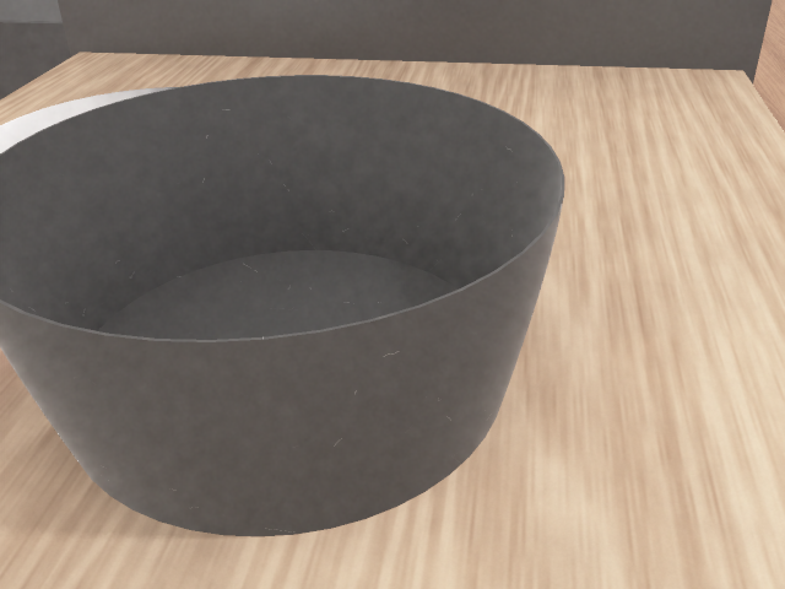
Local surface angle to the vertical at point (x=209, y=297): 90 deg
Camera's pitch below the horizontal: 33 deg
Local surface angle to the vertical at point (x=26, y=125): 69 deg
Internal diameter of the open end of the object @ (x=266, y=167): 250 mm
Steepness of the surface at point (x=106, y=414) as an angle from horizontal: 81 deg
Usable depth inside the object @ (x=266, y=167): 103 mm
